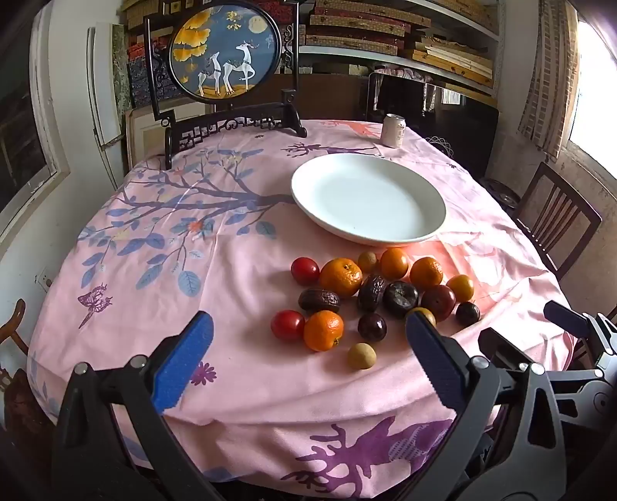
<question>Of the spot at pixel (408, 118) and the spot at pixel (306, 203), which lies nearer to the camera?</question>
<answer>the spot at pixel (306, 203)</answer>
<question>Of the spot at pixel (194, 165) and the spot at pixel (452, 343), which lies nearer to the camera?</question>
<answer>the spot at pixel (452, 343)</answer>
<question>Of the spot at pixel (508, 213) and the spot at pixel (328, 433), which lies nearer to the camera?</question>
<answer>the spot at pixel (328, 433)</answer>
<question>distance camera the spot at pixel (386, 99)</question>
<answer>110 centimetres</answer>
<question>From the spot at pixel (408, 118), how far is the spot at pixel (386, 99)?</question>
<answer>18 centimetres</answer>
